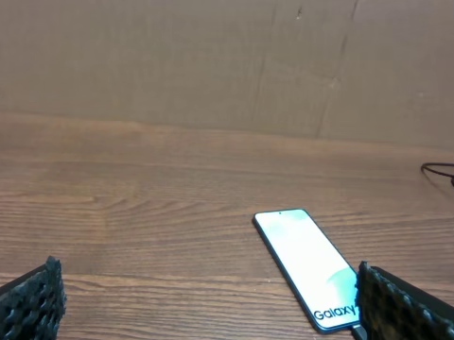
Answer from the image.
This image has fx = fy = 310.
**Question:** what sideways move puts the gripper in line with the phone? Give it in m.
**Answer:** right by 0.111 m

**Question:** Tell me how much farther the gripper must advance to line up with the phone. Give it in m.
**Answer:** 0.165 m

